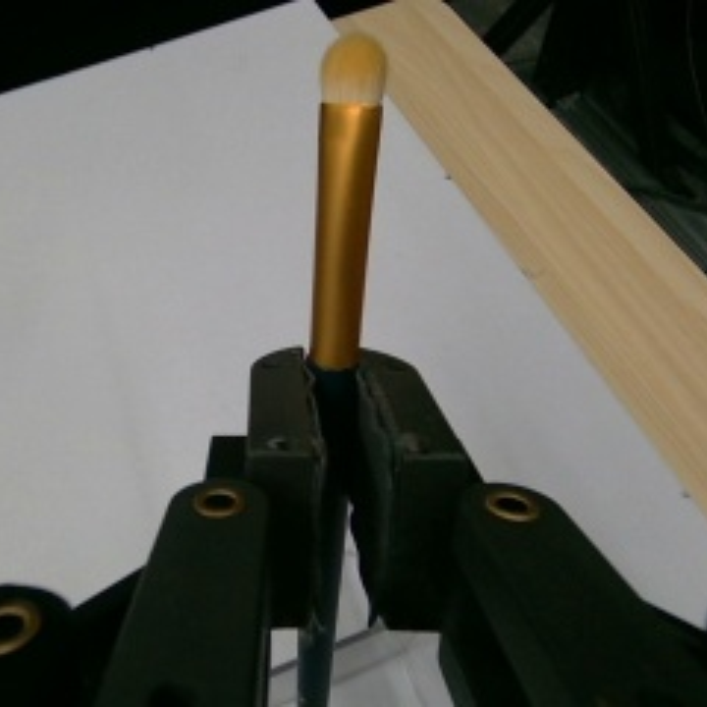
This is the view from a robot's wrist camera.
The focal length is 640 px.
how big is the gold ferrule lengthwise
3.7 cm
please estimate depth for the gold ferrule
8.0 cm
